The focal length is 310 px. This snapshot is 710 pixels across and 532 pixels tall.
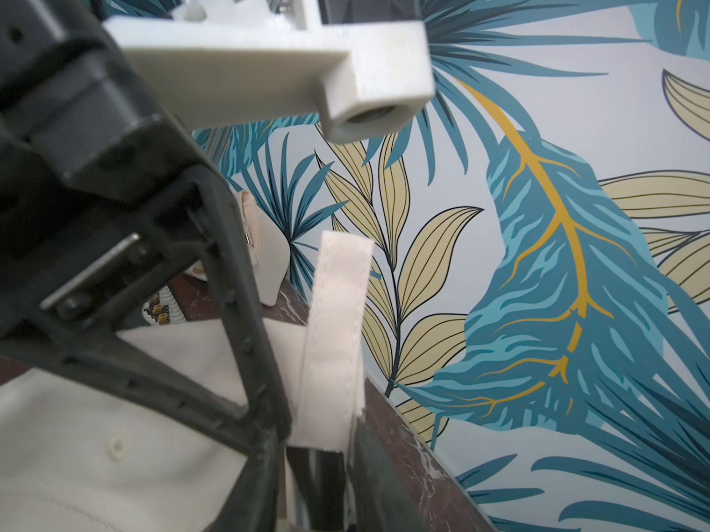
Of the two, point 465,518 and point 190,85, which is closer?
point 190,85

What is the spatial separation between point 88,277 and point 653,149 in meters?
0.579

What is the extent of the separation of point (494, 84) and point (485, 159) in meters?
0.101

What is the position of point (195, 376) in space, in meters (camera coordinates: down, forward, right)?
(0.033, 0.095, -0.051)

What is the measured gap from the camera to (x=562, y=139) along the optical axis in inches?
18.61

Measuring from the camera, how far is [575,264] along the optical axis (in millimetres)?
484

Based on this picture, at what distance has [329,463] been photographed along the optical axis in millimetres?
94

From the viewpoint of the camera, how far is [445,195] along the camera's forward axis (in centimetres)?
54.8

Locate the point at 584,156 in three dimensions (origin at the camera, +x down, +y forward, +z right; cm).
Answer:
(-13.8, 46.5, 30.4)

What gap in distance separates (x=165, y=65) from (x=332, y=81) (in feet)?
0.145

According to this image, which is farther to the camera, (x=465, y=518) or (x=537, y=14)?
(x=465, y=518)

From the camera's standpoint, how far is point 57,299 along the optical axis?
0.066m

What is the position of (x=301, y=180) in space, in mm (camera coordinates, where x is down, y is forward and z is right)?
(-175, 673, -120)

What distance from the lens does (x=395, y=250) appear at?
597mm

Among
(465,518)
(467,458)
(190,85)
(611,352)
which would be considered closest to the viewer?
(190,85)

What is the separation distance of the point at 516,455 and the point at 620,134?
1.501 feet

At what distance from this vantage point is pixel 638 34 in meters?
0.427

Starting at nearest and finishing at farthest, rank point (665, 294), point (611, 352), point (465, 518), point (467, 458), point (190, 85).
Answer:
point (190, 85) → point (665, 294) → point (611, 352) → point (465, 518) → point (467, 458)

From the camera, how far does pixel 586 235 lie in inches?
18.66

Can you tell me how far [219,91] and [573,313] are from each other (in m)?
0.542

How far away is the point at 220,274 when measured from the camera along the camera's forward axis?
0.081m

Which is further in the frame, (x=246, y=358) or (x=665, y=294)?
(x=665, y=294)

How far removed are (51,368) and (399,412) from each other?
2.048ft
